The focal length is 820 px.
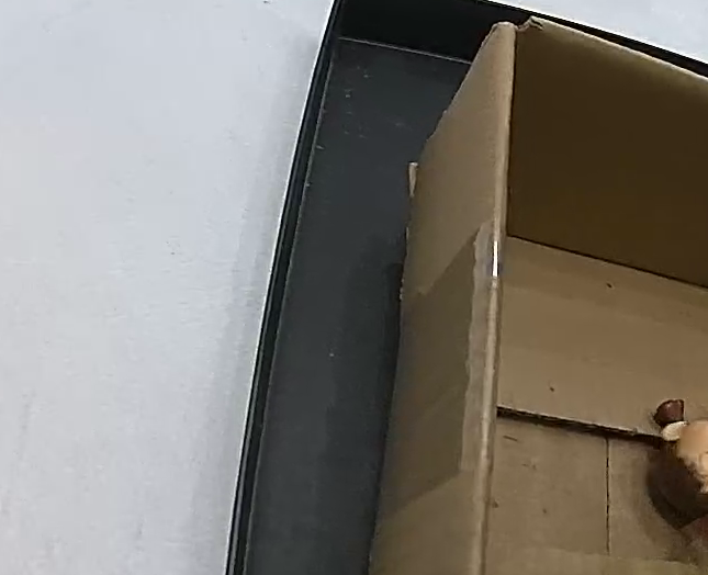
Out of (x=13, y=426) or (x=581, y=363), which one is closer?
(x=13, y=426)

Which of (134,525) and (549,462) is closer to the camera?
(134,525)

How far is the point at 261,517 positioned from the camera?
0.239m

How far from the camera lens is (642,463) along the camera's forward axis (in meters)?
0.264

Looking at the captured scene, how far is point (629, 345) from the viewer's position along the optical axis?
28.1cm

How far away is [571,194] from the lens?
0.895ft

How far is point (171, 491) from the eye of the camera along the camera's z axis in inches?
9.44

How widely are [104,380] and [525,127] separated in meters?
0.155

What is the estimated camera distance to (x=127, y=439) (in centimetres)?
24.6

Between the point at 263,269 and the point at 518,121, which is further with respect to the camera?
the point at 263,269

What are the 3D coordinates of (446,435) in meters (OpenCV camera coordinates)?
(0.019, 0.030, 0.166)

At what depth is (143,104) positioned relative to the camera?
0.316 m

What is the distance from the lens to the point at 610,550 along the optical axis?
247 millimetres

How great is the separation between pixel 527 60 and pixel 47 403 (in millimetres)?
179

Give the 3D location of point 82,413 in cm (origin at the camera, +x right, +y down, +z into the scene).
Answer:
(-8.7, 3.7, 24.8)

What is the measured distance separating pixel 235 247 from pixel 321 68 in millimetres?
75

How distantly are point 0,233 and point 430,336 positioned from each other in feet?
0.558

